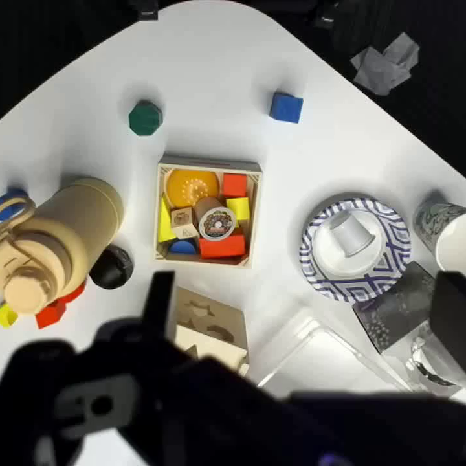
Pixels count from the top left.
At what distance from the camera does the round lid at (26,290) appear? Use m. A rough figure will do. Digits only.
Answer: 0.42
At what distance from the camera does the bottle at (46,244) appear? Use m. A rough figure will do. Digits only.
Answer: 0.44
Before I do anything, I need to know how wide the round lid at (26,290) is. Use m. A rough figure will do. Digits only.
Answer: 0.04
